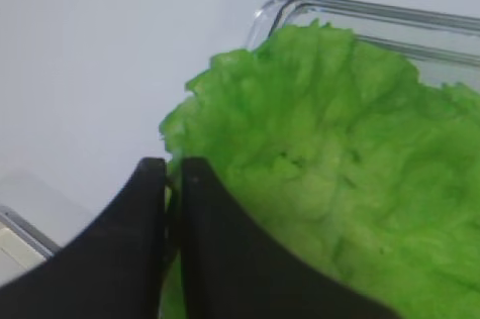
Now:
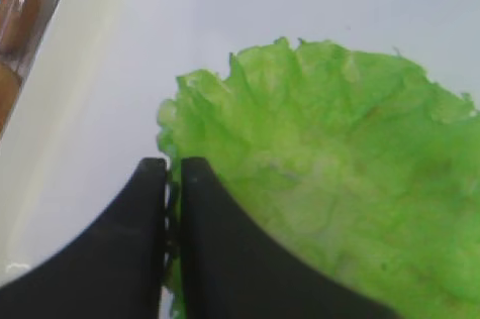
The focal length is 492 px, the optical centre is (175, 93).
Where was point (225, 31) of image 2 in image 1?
out of view
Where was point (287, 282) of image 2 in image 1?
on the gripper
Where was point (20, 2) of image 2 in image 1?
out of view
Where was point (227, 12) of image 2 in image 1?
out of view
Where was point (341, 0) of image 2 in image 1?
out of view
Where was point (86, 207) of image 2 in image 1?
out of view
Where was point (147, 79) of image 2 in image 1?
out of view
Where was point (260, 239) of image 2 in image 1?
on the gripper
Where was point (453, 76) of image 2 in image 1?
out of view
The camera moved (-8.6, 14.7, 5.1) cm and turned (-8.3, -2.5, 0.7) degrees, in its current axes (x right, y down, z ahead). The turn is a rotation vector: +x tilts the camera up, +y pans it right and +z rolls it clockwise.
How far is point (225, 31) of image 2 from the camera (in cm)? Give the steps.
In image 1: out of view, so can't triangulate
Depth by eye ~ 22.0 cm
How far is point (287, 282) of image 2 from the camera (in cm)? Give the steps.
In image 1: it moves with the camera, so can't triangulate
Depth by eye ~ 6.4 cm
